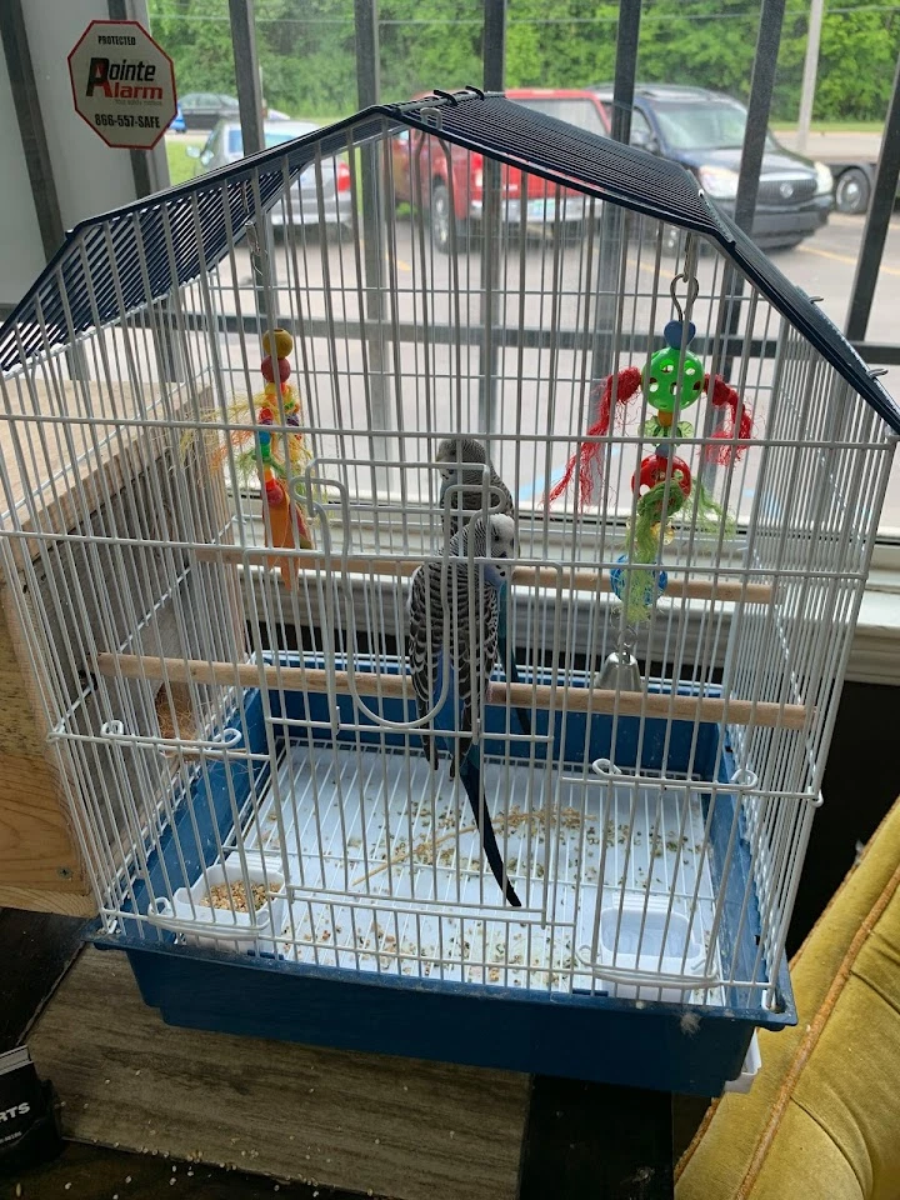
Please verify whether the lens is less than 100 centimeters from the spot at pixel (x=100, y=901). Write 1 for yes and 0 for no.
1

